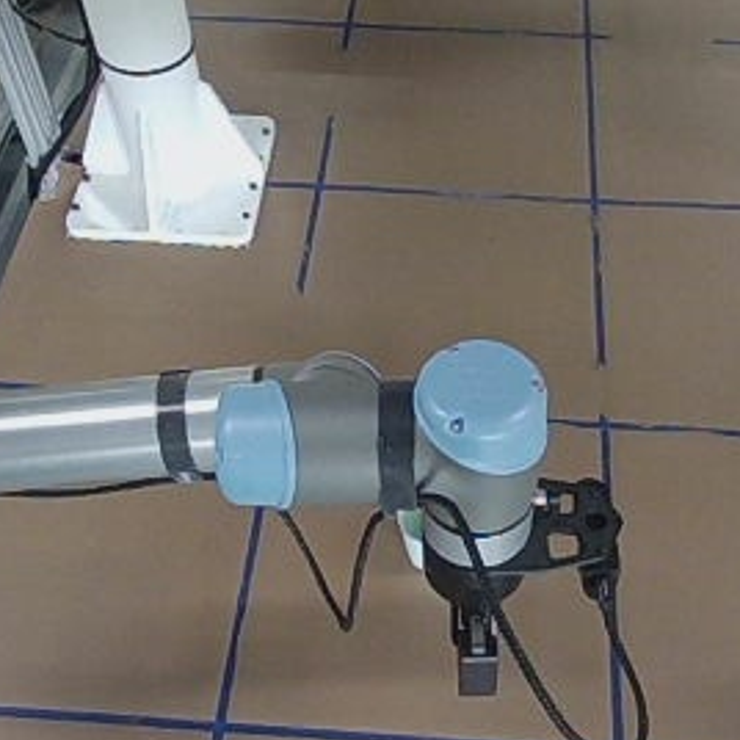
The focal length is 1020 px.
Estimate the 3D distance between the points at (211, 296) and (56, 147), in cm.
32.7
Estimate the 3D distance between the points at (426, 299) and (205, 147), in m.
0.381
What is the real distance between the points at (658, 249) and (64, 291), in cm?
80.6
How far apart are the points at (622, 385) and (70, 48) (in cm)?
83.5
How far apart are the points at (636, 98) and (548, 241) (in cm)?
36.1
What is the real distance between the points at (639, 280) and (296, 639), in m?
0.677
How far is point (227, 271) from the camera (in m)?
1.381
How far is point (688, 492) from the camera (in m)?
1.186
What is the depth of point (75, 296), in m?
1.355
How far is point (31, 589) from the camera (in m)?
1.110
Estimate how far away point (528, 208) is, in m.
1.450
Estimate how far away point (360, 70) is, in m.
1.637
